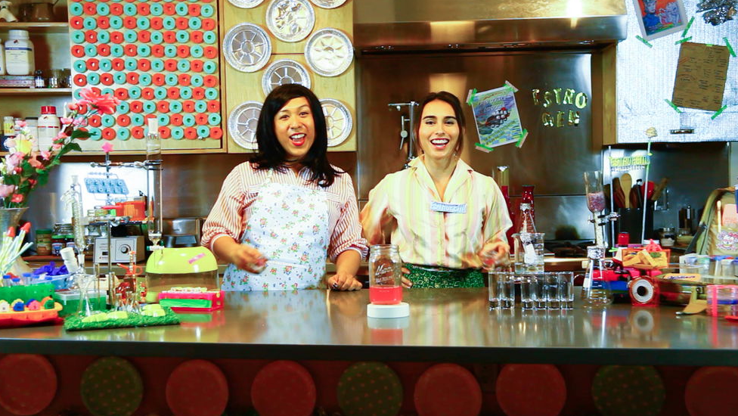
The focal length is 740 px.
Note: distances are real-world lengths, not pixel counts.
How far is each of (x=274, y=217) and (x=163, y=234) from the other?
1816 mm

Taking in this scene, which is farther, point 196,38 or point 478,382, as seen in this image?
point 196,38

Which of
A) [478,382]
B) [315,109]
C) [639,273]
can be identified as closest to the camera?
[478,382]

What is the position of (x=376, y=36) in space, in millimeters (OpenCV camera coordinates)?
(38, -903, 3889)

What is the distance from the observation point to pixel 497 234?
2.81 meters

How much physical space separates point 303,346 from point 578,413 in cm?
65

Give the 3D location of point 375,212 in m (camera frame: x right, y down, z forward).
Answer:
(0.03, 0.02, 2.90)

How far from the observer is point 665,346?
56.0 inches

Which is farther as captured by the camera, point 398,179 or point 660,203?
point 660,203

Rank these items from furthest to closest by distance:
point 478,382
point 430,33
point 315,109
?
point 430,33, point 315,109, point 478,382

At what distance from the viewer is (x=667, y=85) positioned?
3983 millimetres

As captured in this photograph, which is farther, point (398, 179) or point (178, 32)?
point (178, 32)

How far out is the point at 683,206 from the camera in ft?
14.4

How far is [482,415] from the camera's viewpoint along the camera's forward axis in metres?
1.67

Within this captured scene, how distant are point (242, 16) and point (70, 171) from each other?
59.0 inches

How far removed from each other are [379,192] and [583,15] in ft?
5.51

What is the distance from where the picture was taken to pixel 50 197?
453 centimetres

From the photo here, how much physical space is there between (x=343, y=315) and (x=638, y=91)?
110 inches

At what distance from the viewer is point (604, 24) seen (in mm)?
3848

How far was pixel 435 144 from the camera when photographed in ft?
9.19

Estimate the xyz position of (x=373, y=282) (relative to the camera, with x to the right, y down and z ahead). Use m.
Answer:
(0.01, 0.19, 1.87)

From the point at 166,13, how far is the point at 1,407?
283 cm

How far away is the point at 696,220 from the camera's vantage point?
4.31 meters
